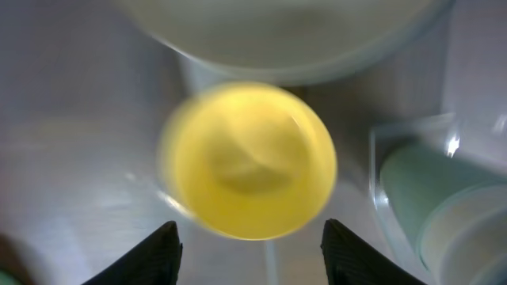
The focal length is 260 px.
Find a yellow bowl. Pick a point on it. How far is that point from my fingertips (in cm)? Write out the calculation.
Where the fingertips would meet: at (251, 234), depth ≈ 9.5 cm
Yellow bowl: at (249, 158), depth ≈ 22.9 cm
Forward = object depth - fingertip depth = 22.9 - 9.5 = 13.4 cm
Right of the fingertips ≈ -0.3 cm
Down from the fingertips ≈ -2.0 cm
Distance = √(forward² + right² + down²) = √(13.4² + (-0.3)² + (-2.0)²) = 13.6 cm
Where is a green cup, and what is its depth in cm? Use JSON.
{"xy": [444, 206], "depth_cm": 13.2}
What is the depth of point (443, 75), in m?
0.198
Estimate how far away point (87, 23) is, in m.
0.200
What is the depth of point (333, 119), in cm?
21.6
